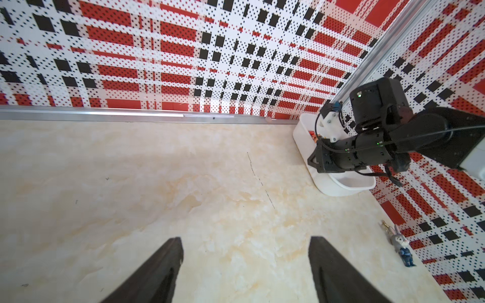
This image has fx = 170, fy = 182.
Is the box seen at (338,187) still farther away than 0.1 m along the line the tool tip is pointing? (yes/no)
yes

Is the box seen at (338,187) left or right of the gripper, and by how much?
right: 0.226 m

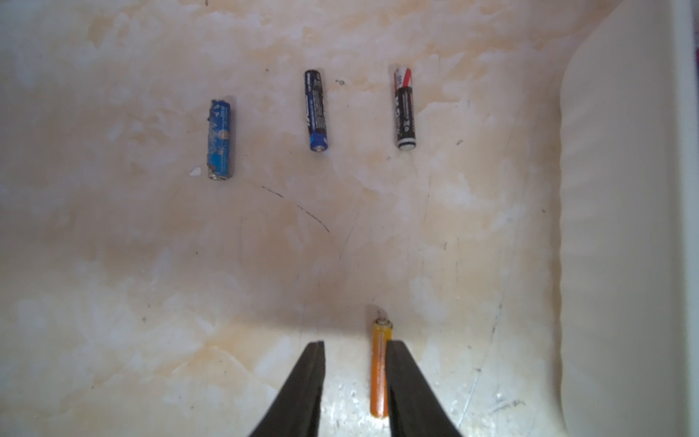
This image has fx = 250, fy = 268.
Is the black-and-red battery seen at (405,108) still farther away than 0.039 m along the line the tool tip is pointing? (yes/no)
yes

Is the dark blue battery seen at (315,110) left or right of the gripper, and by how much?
left: 0.021 m

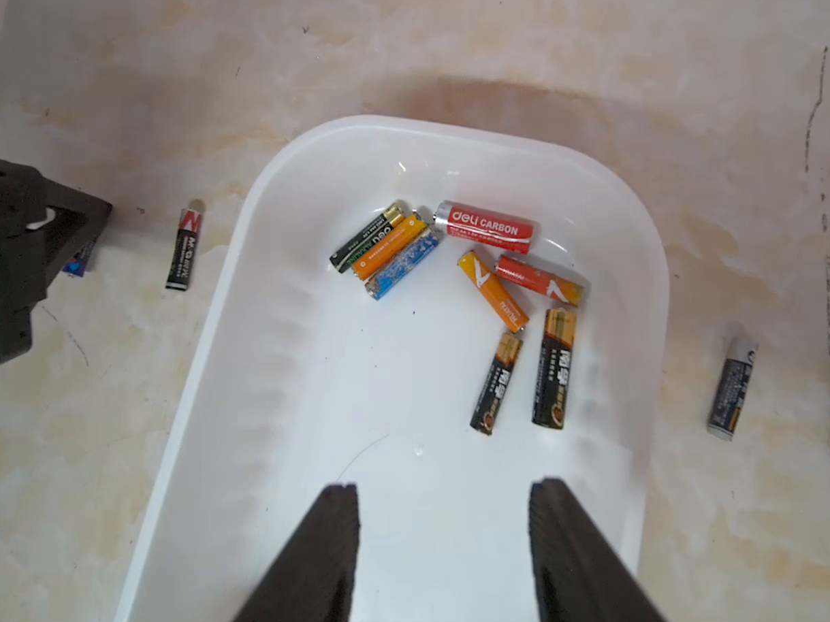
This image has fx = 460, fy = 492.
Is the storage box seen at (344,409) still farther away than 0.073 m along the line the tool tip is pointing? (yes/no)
yes

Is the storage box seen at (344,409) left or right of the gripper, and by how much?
left: 0.047 m

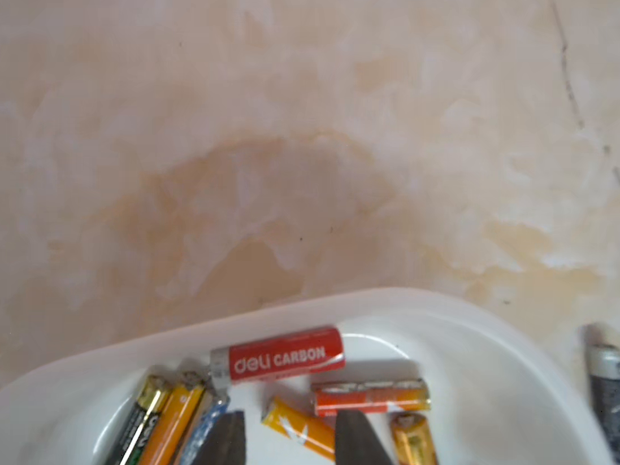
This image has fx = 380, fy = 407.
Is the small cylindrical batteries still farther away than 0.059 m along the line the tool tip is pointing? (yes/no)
no

